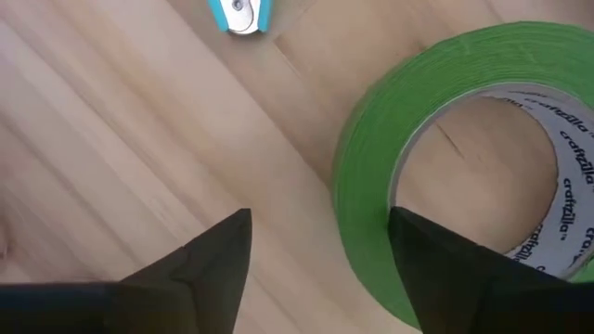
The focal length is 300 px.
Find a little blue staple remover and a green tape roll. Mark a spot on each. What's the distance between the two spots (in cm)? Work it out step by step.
Little blue staple remover: pixel (242, 15), depth ≈ 11.4 cm
Green tape roll: pixel (522, 63), depth ≈ 10.0 cm
Offset across the image ≈ 9.9 cm
Depth offset = 11.4 − 10.0 = 1.4 cm
Straight-line distance = √(offset across the image² + depth offset²) = √(9.9² + 1.4²) = 10.0 cm
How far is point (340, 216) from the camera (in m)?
0.111
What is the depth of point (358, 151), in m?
0.106
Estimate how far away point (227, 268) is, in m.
0.075
